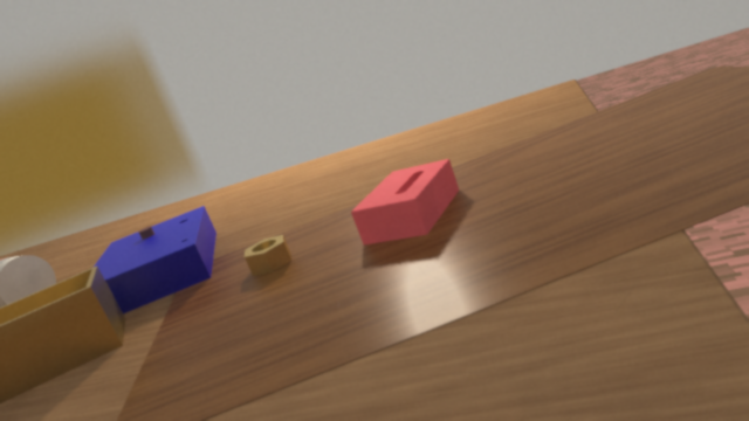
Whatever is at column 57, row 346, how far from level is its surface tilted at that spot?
90°
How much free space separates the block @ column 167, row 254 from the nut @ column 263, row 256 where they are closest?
4.2 centimetres
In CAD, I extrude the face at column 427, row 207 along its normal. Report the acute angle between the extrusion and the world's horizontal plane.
0°
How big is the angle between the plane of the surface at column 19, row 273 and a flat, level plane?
90°
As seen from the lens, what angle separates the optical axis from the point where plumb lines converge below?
74°
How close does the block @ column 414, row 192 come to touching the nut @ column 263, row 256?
6.2 centimetres
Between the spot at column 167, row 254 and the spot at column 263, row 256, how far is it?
9.0 centimetres
